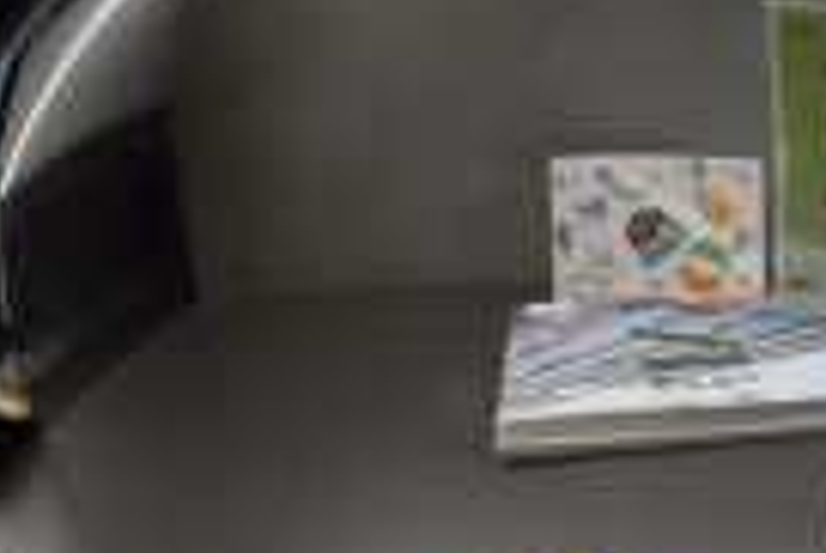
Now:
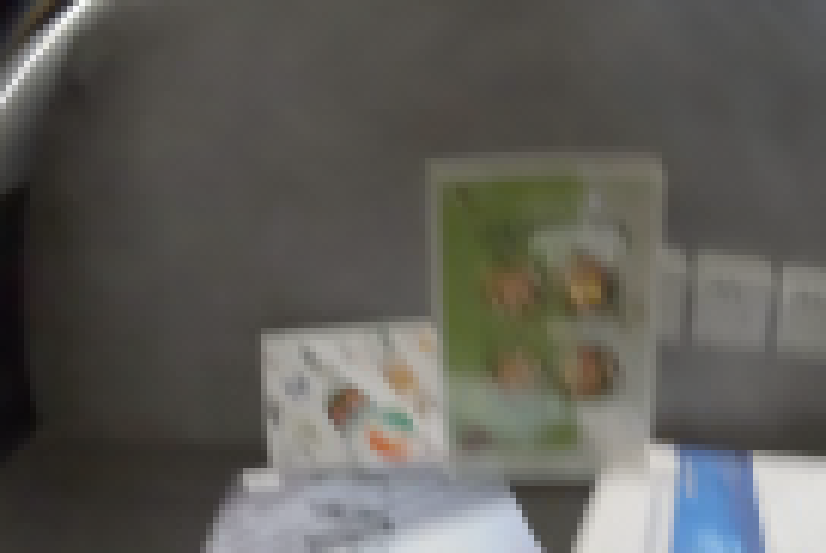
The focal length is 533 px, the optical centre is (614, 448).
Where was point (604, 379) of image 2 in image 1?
out of view
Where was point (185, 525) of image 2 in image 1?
[449, 354]
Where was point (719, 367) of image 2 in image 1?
out of view
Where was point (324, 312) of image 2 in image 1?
[621, 139]
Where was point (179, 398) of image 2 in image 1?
[415, 236]
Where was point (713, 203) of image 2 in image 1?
out of view
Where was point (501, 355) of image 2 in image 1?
out of view
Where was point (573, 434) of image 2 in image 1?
out of view
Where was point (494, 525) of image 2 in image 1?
out of view
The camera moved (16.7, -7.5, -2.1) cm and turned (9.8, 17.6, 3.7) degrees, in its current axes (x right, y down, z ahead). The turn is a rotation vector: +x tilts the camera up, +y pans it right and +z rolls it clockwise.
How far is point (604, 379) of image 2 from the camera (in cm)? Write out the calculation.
In image 1: out of view, so can't triangulate
Depth ≈ 52.4 cm
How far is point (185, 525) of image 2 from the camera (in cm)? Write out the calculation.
In image 1: (449, 354)
Lens distortion: too large to triangulate
Depth ≈ 40.3 cm
